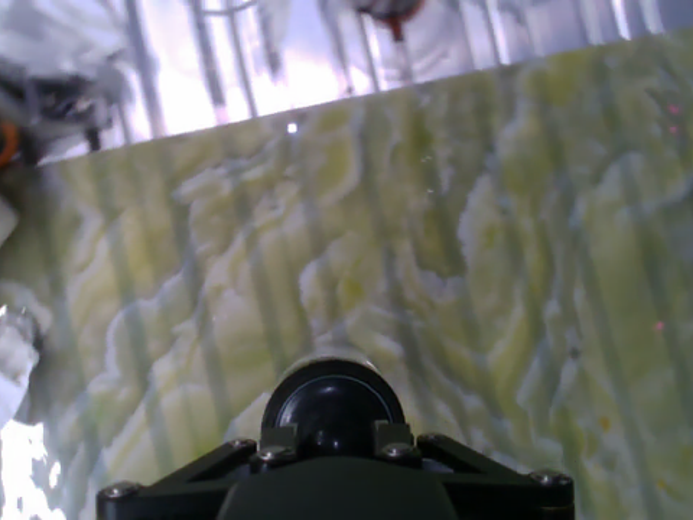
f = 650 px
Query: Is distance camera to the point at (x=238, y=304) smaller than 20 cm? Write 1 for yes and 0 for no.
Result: 0
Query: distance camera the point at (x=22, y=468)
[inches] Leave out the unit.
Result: 15.4
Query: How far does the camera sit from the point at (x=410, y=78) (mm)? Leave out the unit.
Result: 413
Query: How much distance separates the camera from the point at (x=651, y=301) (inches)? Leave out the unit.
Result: 16.1
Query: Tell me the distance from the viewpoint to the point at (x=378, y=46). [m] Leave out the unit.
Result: 0.414
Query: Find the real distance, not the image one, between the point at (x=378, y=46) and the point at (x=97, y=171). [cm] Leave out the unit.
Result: 19.2
